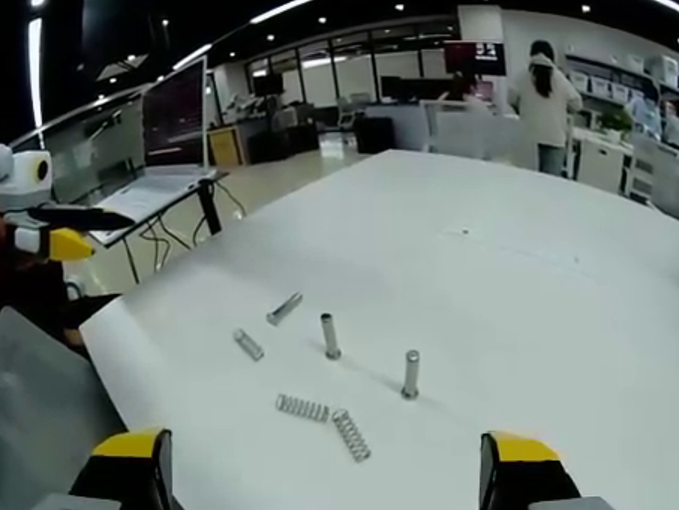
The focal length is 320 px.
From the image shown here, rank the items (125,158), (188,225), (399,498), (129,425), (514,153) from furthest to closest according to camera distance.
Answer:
(125,158) > (188,225) > (514,153) > (129,425) > (399,498)

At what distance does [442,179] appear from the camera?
847 millimetres

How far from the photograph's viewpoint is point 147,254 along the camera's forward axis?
2.396 metres

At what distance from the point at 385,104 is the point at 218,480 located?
16.952ft

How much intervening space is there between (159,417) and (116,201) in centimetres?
55.3

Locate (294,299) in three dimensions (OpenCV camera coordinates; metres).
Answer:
(-0.062, 0.061, 0.434)

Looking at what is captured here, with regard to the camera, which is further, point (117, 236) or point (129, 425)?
point (117, 236)

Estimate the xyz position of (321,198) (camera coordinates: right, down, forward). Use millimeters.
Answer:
(-44, -142, 791)

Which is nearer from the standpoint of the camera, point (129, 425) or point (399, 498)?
point (399, 498)

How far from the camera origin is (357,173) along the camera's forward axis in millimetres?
966

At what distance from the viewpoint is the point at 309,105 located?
519.4 centimetres

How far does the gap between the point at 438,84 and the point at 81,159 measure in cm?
628.3

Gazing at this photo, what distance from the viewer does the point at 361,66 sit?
5028 millimetres

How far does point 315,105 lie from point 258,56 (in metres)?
1.594

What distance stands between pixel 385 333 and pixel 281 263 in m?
0.243

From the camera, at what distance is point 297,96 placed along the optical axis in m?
5.441

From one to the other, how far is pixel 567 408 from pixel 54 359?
0.640 meters

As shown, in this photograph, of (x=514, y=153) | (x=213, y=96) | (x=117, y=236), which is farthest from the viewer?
(x=213, y=96)

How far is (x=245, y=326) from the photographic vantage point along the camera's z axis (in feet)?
1.313

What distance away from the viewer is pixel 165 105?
0.596m

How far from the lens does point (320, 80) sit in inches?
208.59

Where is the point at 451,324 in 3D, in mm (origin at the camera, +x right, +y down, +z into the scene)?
(136, 80, 359)

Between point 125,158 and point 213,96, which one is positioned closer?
point 125,158
